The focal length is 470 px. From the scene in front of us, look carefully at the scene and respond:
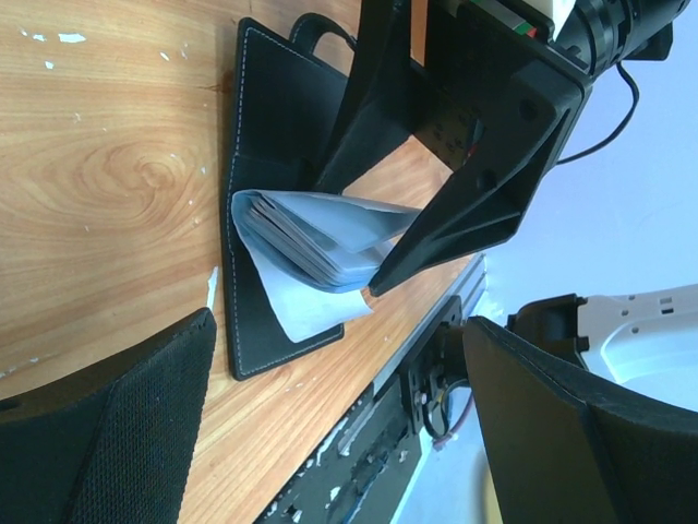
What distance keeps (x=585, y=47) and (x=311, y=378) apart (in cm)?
21.5

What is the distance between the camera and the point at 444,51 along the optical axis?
0.210 m

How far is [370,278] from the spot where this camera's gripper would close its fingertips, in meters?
0.068

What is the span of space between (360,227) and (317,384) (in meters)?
0.115

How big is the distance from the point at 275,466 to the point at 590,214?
0.618 meters

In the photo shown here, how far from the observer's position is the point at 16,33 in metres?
0.133

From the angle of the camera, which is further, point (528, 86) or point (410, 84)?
point (410, 84)

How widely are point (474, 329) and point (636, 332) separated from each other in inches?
11.40

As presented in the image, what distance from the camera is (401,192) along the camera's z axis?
41.6cm

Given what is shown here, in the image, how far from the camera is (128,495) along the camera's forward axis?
91mm

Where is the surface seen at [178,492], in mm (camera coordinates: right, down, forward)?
(-44, 59, 119)

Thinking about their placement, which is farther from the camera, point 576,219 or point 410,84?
point 576,219

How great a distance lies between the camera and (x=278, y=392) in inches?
9.62

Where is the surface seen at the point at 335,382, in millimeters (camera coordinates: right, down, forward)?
(-9, 77, 299)

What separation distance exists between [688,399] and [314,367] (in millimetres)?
640

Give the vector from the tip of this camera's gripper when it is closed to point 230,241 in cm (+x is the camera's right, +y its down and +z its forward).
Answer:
(-5.0, -2.9, 6.0)

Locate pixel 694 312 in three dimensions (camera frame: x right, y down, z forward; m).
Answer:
(0.254, 0.037, 0.346)

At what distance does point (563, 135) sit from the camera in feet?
0.568

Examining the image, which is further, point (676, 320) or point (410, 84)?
point (676, 320)

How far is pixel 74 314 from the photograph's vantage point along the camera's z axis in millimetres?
146

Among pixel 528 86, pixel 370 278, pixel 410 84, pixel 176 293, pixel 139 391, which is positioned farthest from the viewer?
pixel 410 84

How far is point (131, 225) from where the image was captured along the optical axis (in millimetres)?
166

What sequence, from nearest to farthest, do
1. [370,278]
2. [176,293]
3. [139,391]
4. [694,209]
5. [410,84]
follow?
[139,391] < [176,293] < [370,278] < [410,84] < [694,209]

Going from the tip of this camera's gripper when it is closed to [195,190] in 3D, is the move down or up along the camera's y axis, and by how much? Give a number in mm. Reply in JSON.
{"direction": "up", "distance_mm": 50}

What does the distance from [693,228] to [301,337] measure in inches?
25.12

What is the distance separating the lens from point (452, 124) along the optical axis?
23.5 centimetres

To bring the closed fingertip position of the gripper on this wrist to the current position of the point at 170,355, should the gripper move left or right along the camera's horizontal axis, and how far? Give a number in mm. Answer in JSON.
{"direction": "left", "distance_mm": 41}
